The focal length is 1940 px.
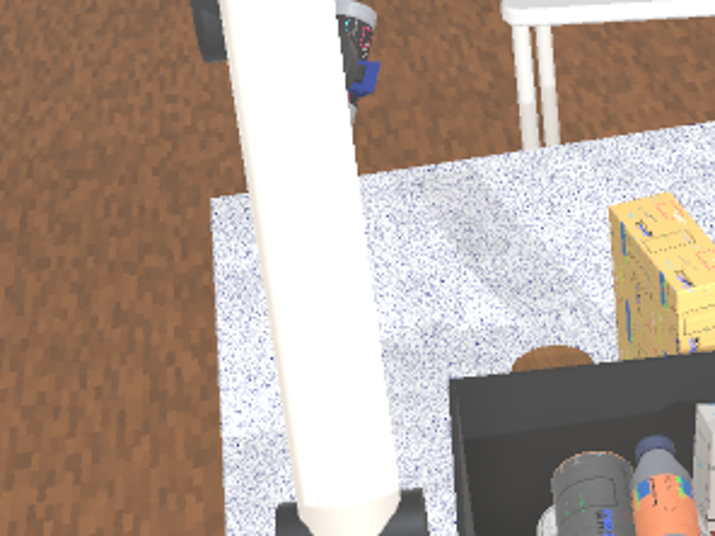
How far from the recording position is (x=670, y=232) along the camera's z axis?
1.630 meters

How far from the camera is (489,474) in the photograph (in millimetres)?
1604

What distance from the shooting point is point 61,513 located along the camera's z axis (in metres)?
2.866

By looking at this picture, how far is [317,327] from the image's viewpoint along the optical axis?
133.7 cm

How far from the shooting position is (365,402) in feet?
4.474

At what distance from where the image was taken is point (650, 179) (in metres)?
2.152
